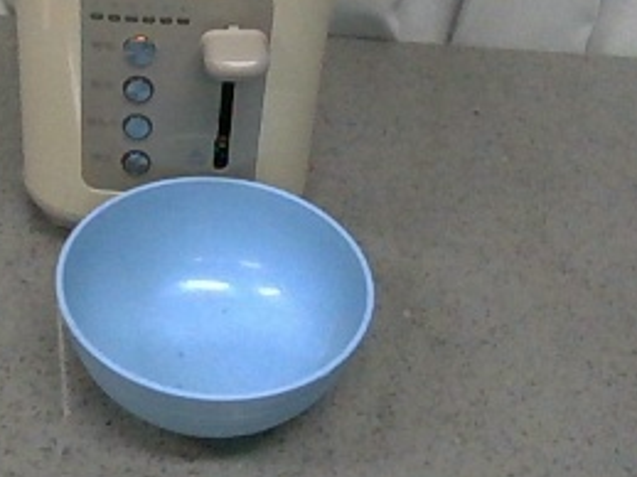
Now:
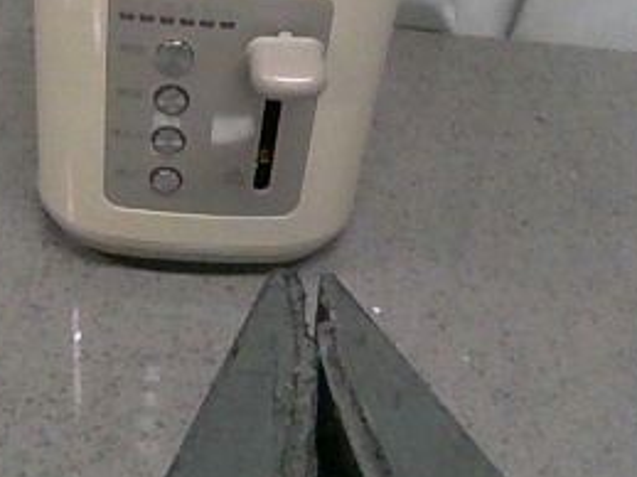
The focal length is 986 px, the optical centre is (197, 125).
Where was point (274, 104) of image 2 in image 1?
[228, 87]
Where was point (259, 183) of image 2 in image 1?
[218, 162]
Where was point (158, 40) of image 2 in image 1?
[125, 37]
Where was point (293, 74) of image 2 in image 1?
[241, 59]
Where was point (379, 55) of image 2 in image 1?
[318, 46]
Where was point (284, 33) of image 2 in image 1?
[232, 26]
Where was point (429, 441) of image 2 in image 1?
on the gripper
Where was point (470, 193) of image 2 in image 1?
[413, 176]
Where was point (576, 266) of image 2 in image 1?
[506, 235]
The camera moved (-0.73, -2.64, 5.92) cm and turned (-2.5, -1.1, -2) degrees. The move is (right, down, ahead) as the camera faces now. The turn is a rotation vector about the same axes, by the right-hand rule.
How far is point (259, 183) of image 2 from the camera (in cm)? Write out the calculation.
In image 1: (218, 162)
Lens distortion: small
Corrected for the turn = (218, 162) rotated by (2.5, 1.1, 2) degrees = (236, 120)
Parallax in y = 120 - 183 = -63 px
Pixels from centre = 120 - 125 = -5 px
Depth = (focal length × move down - pixels from centre × move ahead) / parallax = (986 × (-2.64) - (-5) × 5.92) / (-63) = (-2603.04 - (-29.6)) / (-63) = -2573.44 / (-63) = 40.8 cm
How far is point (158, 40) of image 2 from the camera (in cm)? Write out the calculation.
In image 1: (125, 37)
Lens distortion: small
Corrected for the turn = (125, 37) rotated by (2.5, 1.1, 2) degrees = (148, -9)
Parallax in y = -9 - 40 = -49 px
Pixels from centre = -9 - 125 = -134 px
Depth = (focal length × move down - pixels from centre × move ahead) / parallax = (986 × (-2.64) - (-134) × 5.92) / (-49) = (-2603.04 - (-793.28)) / (-49) = -1809.76 / (-49) = 36.9 cm
